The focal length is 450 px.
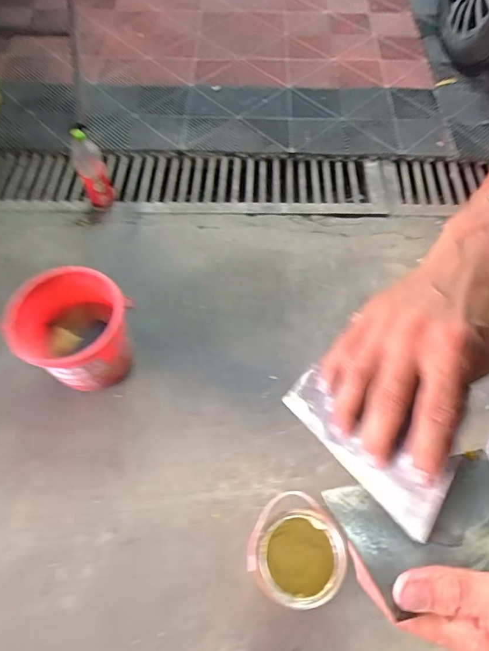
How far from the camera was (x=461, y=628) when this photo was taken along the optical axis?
0.808ft

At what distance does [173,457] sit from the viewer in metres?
1.041

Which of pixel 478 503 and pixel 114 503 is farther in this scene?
pixel 114 503

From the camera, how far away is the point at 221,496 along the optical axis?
0.996 m

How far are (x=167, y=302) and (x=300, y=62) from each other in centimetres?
127.8

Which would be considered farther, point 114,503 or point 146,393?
point 146,393

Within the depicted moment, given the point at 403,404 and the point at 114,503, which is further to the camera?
the point at 114,503

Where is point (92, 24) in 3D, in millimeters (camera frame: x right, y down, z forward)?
(-659, -1307, 1959)

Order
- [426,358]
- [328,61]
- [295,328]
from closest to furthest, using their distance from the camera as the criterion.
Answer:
[426,358]
[295,328]
[328,61]

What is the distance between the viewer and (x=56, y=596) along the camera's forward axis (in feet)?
2.996

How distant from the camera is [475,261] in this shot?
298 millimetres

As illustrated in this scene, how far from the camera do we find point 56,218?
4.731 feet

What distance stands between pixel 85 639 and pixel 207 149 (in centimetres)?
143.0

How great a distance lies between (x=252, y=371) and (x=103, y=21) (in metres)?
1.784

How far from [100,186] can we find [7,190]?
1.179 ft

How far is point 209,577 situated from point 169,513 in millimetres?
151

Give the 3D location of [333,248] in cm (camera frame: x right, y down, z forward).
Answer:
(26.8, -23.3, 135.9)

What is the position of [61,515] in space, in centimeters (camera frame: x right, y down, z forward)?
(-38.8, 40.4, 97.4)

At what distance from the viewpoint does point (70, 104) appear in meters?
1.633

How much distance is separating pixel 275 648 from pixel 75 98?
177.7 cm

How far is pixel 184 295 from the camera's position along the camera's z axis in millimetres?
1254

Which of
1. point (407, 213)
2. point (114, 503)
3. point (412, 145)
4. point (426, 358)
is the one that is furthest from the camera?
point (412, 145)

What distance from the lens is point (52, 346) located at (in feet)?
3.409
